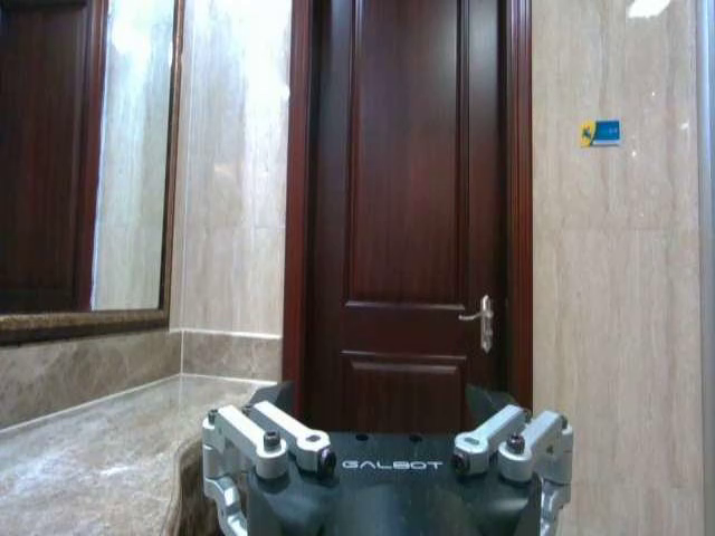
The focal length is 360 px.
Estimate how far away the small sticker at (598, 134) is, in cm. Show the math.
Real size ≈ 12.2 cm
Edge pixels: (581, 134), (620, 134)
Apparent size = 620 - 581 = 39 px
Depth = focal length * real size / apparent size = 360 * 12.2 / 39 = 112.6 cm
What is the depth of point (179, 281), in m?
1.261
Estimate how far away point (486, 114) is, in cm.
131.4
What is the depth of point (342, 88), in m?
1.378
